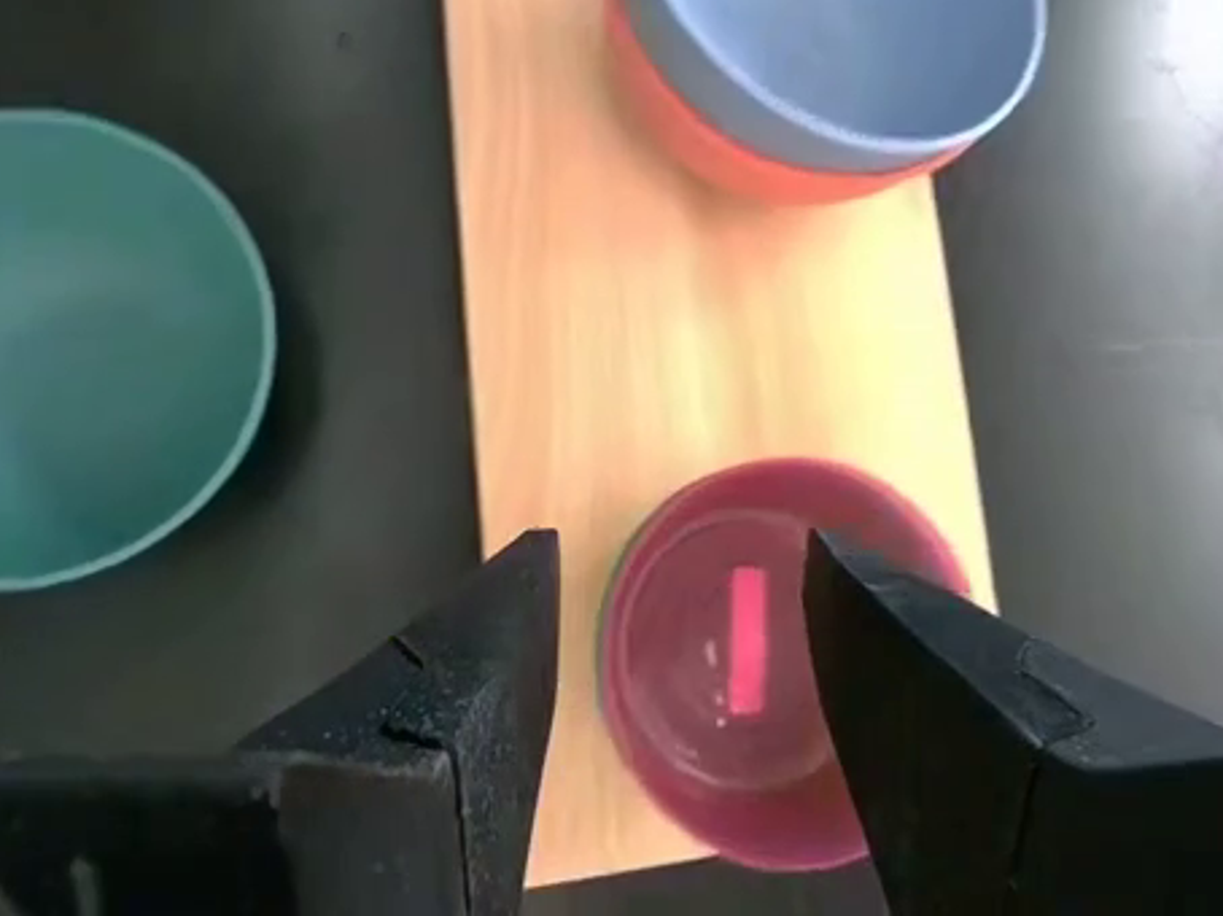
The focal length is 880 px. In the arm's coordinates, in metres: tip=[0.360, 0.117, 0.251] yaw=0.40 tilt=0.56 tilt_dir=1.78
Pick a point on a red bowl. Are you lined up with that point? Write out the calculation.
Red bowl: pixel (707, 157)
Spot straight below the gripper: (567, 587)
Gap right in the image: about 0.038 m
Gap up in the image: about 0.140 m
Image right, in the arm's axes = (cos(yaw), sin(yaw)) = (cos(0.40), sin(0.40)) = (0.921, 0.389)
Image up, in the arm's axes = (-sin(yaw), cos(yaw)) = (-0.389, 0.921)
Move = gap right * image right + gap up * image up = 0.038 * (0.921, 0.389) + 0.140 * (-0.389, 0.921) = (-0.019, 0.144) m
New position = tip + move = (0.360, 0.117) + (-0.019, 0.144) = (0.341, 0.261) m
Distance to move = sqrt((-0.019)^2 + 0.144^2) = 0.145 m
Lined up (within 0.02 m)? 0.145 >= 0.02, so no
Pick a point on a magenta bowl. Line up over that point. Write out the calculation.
Magenta bowl: pixel (766, 653)
Spot straight below the gripper: (567, 587)
Gap right in the image: about 0.063 m
Gap up in the image: about -0.022 m
Image right, in the arm's axes = (cos(yaw), sin(yaw)) = (cos(0.40), sin(0.40)) = (0.921, 0.389)
Image up, in the arm's axes = (-sin(yaw), cos(yaw)) = (-0.389, 0.921)
Move = gap right * image right + gap up * image up = 0.063 * (0.921, 0.389) + (-0.022) * (-0.389, 0.921) = (0.067, 0.004) m
New position = tip + move = (0.360, 0.117) + (0.067, 0.004) = (0.427, 0.121) m
Distance to move = sqrt(0.067^2 + 0.004^2) = 0.067 m
Lined up to begin with (within 0.02 m)? 0.067 >= 0.02, so no
